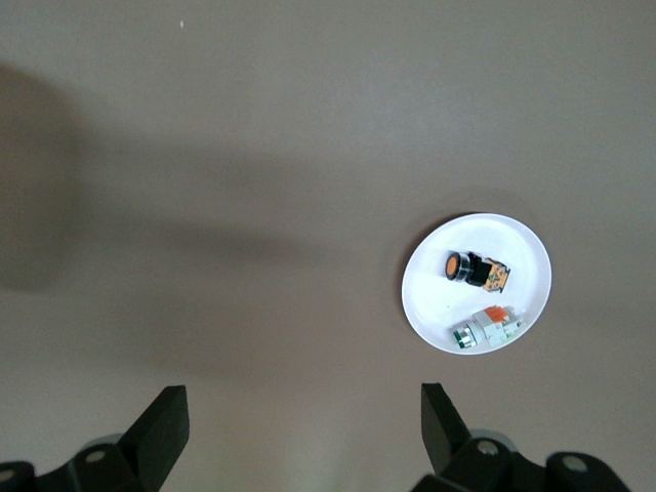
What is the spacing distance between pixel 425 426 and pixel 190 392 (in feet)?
1.539

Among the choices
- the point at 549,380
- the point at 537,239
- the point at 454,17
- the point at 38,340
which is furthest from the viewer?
the point at 549,380

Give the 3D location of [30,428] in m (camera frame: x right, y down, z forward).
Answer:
(-0.414, 0.250, 0.543)

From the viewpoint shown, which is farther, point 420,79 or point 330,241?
point 330,241

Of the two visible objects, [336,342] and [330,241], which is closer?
[330,241]

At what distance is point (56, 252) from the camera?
476mm

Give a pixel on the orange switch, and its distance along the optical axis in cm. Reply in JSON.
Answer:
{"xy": [476, 271], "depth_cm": 46.4}

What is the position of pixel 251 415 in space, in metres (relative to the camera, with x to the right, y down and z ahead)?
(-0.109, 0.233, 0.547)

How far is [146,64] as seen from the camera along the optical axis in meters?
0.421

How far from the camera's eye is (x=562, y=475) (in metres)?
0.092

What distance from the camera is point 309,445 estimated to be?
564mm

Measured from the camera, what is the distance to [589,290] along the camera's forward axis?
0.509 meters

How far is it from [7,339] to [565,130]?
0.733 meters

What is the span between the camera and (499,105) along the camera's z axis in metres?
0.443

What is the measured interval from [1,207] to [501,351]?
0.646 m

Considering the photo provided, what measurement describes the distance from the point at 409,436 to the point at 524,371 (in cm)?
18.4

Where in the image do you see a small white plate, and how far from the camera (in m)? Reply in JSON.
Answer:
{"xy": [429, 296], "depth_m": 0.502}

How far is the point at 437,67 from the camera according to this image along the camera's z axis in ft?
1.412

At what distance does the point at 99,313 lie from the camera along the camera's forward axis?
0.499 m
